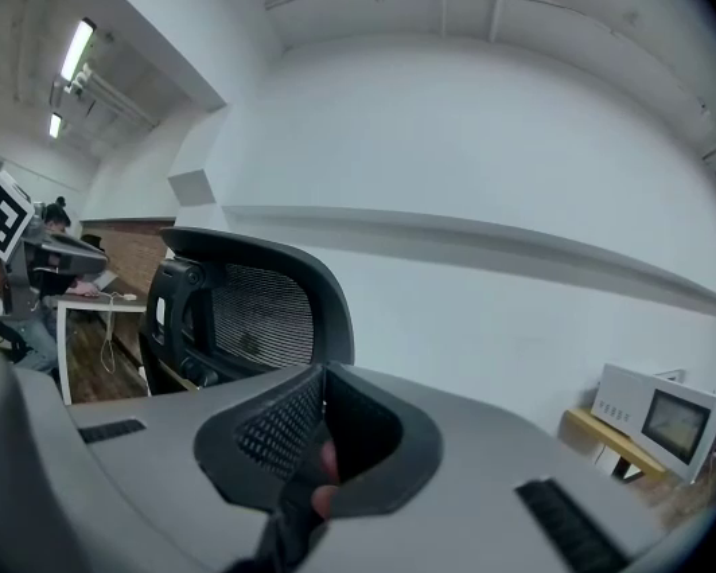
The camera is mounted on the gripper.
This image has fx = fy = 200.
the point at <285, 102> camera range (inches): 36.7
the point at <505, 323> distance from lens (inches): 31.8
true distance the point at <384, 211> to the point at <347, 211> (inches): 6.3
